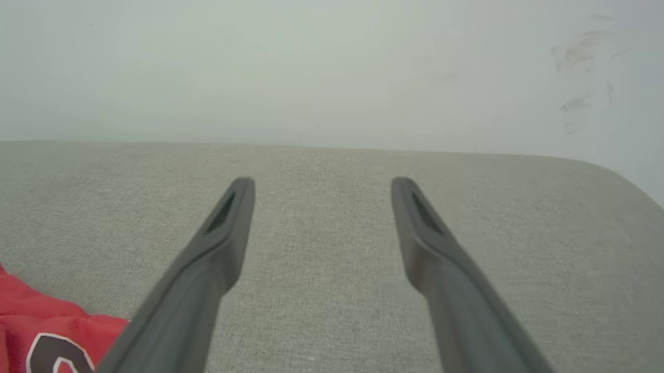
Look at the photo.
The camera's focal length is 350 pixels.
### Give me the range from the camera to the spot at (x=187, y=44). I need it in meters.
0.587 meters.

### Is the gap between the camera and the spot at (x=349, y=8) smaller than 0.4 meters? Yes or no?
No

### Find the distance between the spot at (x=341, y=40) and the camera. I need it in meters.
Depth: 0.563 meters.

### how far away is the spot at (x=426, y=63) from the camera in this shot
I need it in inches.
Close to 22.5 inches.

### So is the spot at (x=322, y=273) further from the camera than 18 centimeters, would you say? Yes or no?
Yes

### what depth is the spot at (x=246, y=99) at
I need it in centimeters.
Its depth is about 63.0 centimeters.

